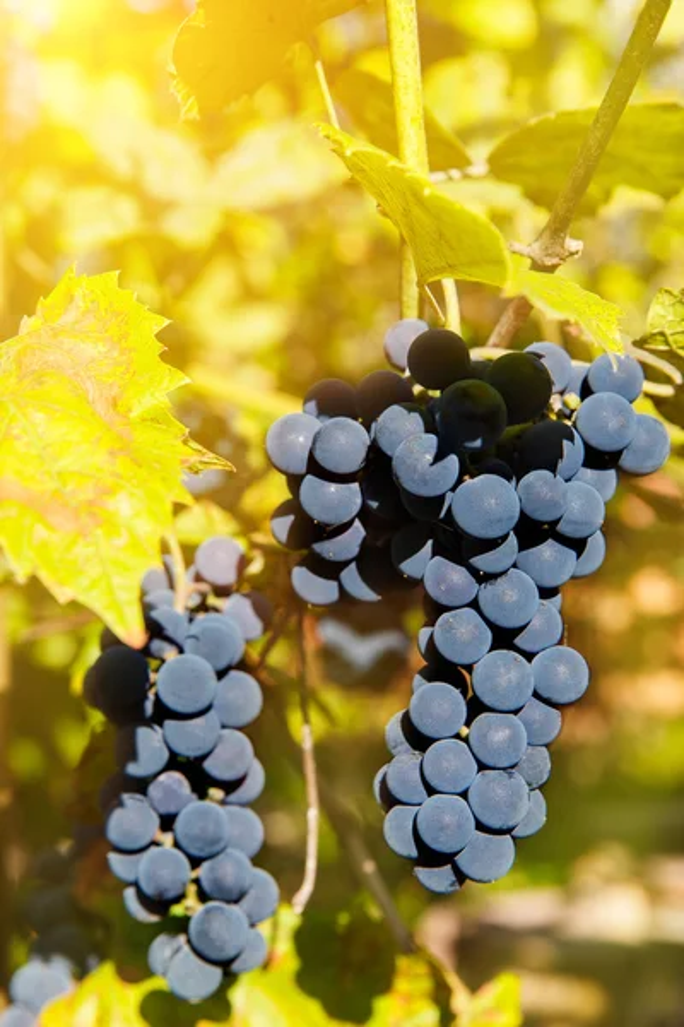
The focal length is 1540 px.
I want the one farther from the camera, pixel (218, 849) or the grapevine leaf at (426, 216). Pixel (218, 849)
What's the camera depth reading for the grape stem at (306, 769)? About 42.3 centimeters
Find the distance between the grape bunch hanging at (472, 555) and the camera. About 34.2 centimeters
How much distance lies between the grape bunch hanging at (472, 555) and the grape stem at (306, 769), point to point? About 10.9 centimeters
Compute the norm of the vector from the single grape at (471, 416) to the grapevine leaf at (426, 216). About 4.4 centimeters
